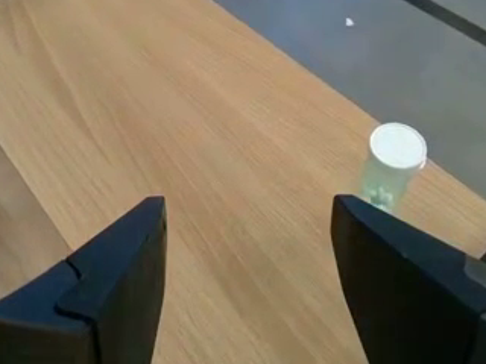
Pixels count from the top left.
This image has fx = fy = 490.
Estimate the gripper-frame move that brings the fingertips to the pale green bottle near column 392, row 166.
Move 7.4 centimeters to the right, 3.9 centimeters down and 11.1 centimeters forward.

